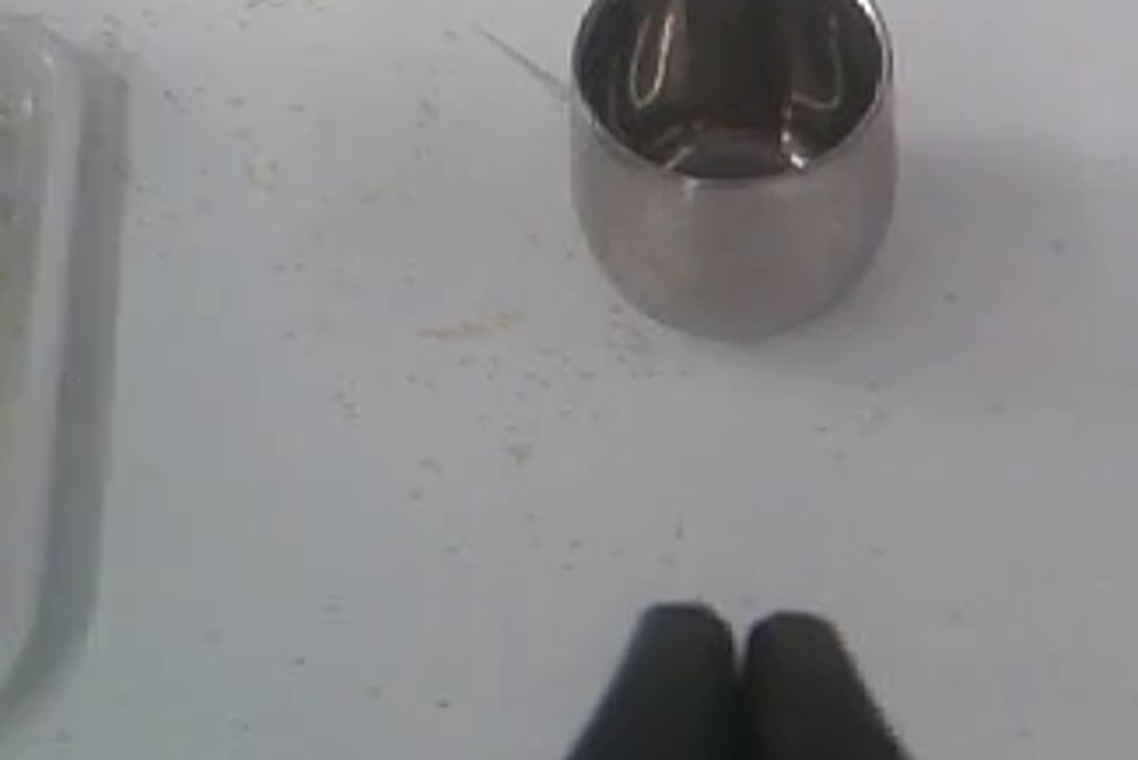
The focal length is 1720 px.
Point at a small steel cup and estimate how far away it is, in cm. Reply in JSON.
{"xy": [733, 57], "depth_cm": 40.4}
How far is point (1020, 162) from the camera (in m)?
0.441
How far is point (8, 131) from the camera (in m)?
0.453
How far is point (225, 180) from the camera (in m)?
0.446
